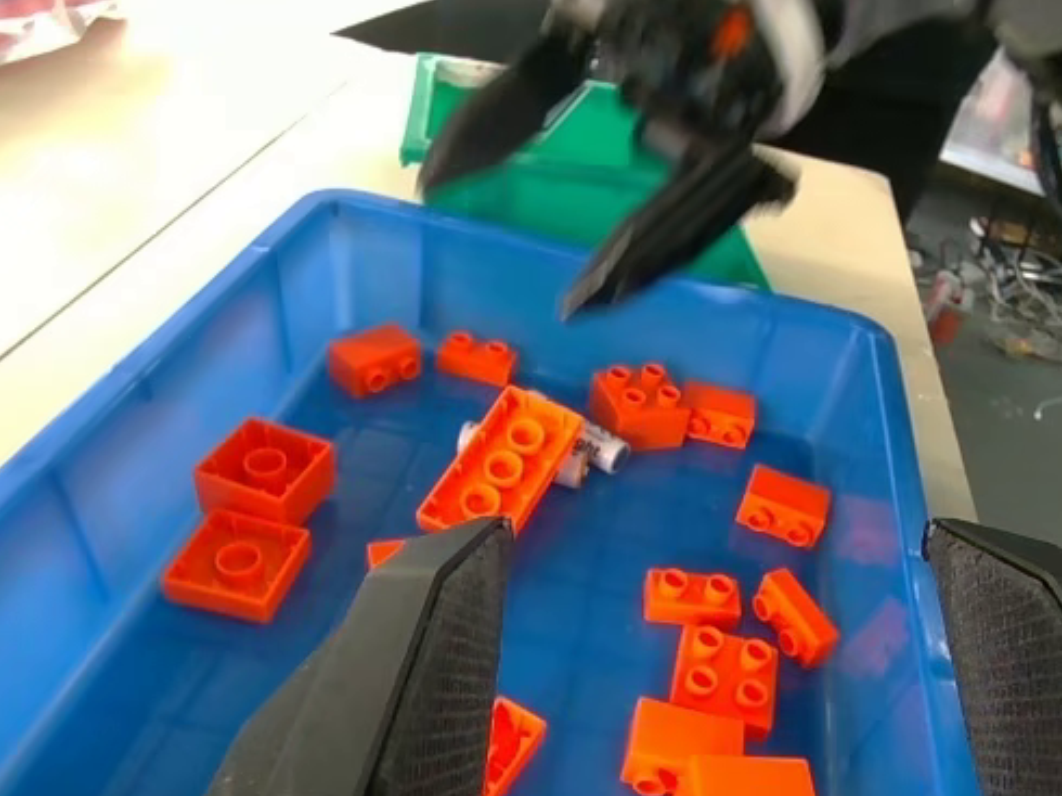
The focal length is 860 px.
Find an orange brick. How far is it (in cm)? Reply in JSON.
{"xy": [668, 732], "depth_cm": 22.4}
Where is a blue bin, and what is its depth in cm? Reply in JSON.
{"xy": [100, 699], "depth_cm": 21.6}
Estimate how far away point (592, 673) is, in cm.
25.0
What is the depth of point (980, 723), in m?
0.087
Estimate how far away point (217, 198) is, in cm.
43.8
